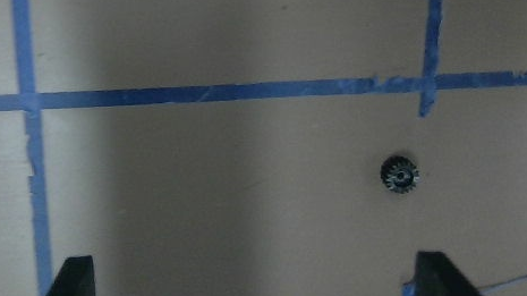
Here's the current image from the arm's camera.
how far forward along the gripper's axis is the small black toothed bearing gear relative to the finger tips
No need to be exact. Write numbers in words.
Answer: seven inches
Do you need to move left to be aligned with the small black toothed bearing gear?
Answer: no
